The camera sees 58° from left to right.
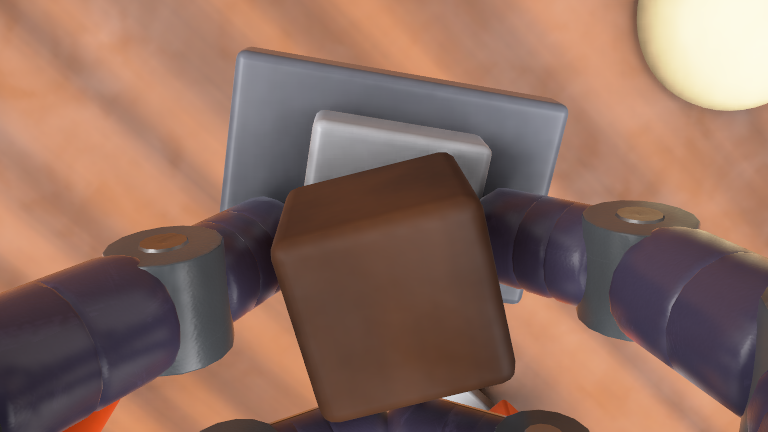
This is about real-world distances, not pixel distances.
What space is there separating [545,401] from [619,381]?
1.51 inches

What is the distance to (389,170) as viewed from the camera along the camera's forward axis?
130mm

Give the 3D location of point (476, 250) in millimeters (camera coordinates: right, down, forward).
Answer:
(14, 5, 107)

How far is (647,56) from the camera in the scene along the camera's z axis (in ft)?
0.963

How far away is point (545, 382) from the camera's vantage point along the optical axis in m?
0.351

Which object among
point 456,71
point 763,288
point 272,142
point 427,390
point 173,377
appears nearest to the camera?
point 763,288

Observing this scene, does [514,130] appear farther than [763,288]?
Yes

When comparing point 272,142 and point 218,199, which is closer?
point 272,142

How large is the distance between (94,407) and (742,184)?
0.302m

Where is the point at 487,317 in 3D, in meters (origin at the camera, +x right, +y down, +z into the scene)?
(0.016, 0.016, 0.111)

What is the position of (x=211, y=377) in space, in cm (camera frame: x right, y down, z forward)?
(-8.6, 8.1, 34.8)

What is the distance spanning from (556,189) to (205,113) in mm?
160

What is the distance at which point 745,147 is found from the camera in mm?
312

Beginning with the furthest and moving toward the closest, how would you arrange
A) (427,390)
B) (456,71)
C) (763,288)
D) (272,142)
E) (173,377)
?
(173,377)
(456,71)
(272,142)
(427,390)
(763,288)

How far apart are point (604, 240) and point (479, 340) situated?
27mm

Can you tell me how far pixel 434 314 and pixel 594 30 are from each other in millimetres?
222

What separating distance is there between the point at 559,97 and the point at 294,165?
0.185 m

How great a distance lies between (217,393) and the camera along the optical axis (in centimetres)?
35.1

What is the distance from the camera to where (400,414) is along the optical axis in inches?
5.72

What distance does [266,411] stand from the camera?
0.355 metres

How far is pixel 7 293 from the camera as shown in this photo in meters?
0.098

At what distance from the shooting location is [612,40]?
0.296 meters

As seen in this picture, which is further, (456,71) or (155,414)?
(155,414)
